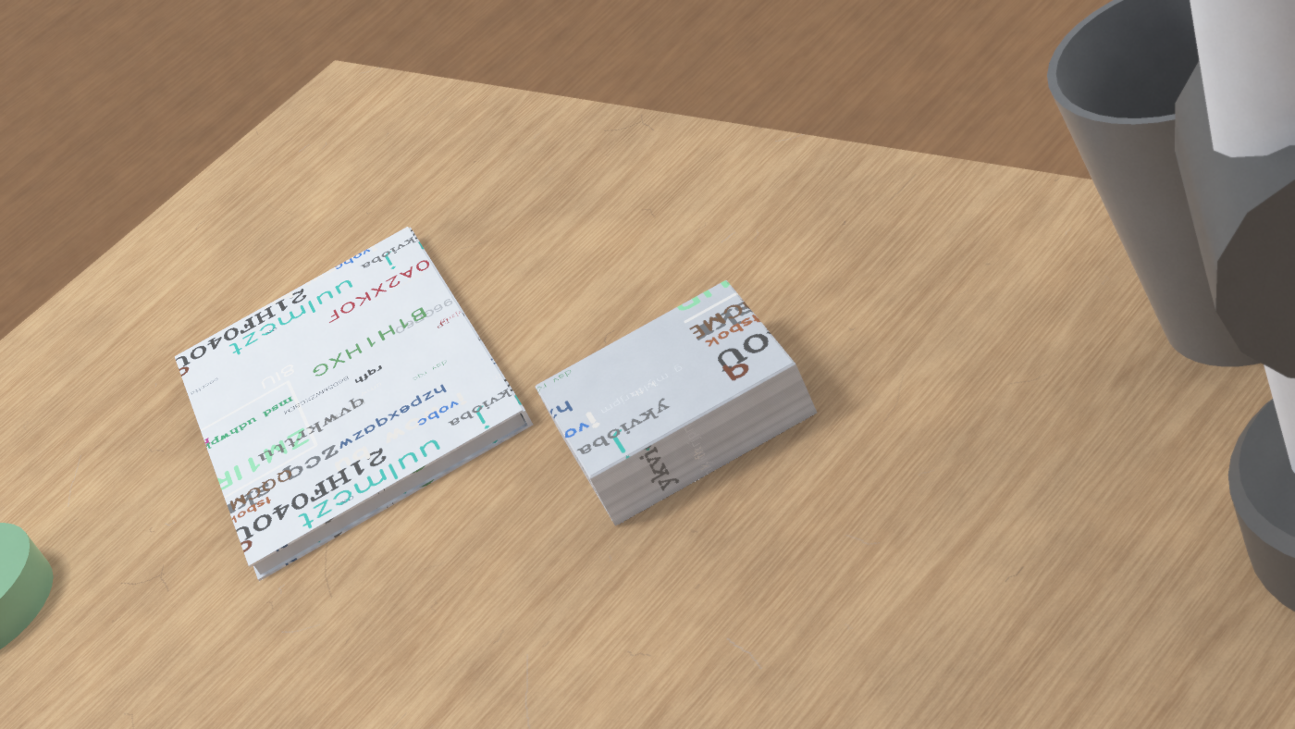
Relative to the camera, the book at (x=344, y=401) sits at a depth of 90.6 cm.
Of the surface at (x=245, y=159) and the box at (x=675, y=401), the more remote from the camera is the surface at (x=245, y=159).
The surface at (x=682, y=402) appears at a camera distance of 78.4 cm.
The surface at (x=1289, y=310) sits 54.7 cm from the camera.
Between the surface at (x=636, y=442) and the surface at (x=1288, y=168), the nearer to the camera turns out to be the surface at (x=1288, y=168).
